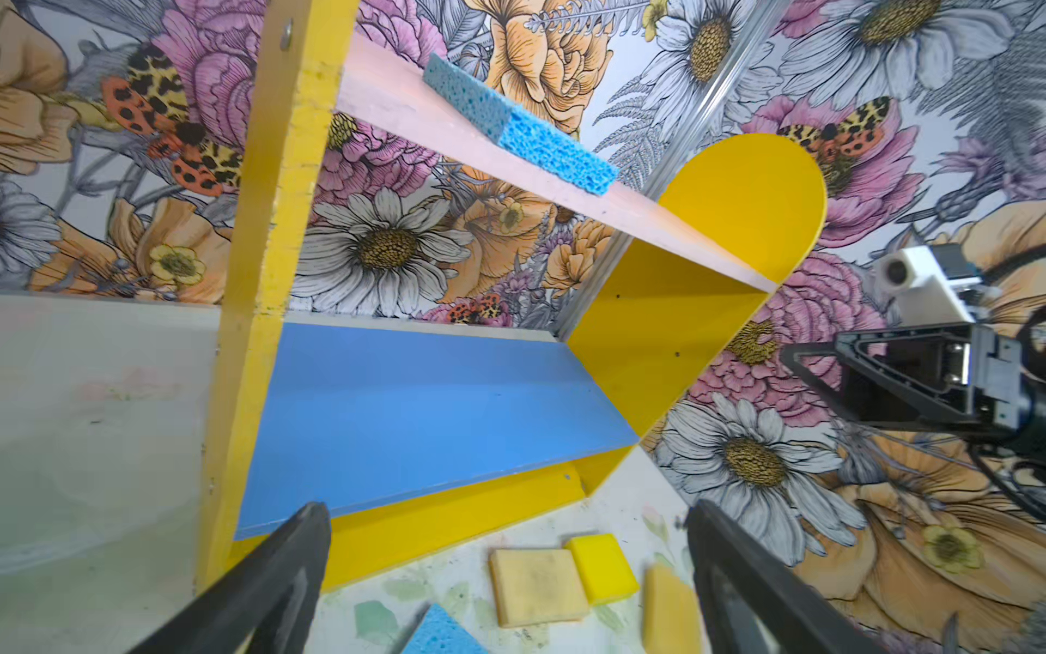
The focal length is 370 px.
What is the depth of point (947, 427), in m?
0.269
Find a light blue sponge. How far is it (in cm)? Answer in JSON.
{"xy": [510, 126], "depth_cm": 16.2}
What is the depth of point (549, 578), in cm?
44.8
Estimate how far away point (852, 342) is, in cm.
27.5
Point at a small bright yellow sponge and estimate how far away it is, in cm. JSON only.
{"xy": [604, 570], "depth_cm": 48.6}
